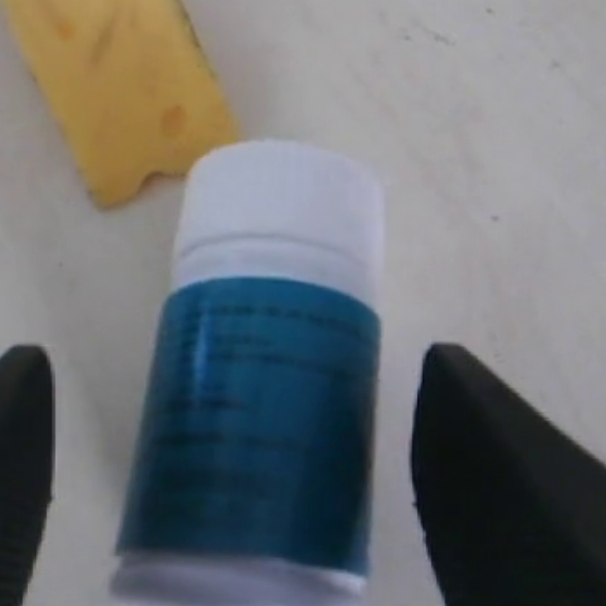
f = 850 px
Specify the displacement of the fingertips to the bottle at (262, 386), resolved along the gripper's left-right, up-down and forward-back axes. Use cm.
To land the fingertips on the bottle at (262, 386), translate the gripper 0.3 cm right, 0.9 cm up and 0.9 cm back.
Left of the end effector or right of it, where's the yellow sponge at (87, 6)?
To reach the yellow sponge at (87, 6), the hand has to go left.
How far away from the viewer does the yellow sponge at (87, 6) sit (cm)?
Measured from the camera, the yellow sponge at (87, 6) is 17.0 cm away.
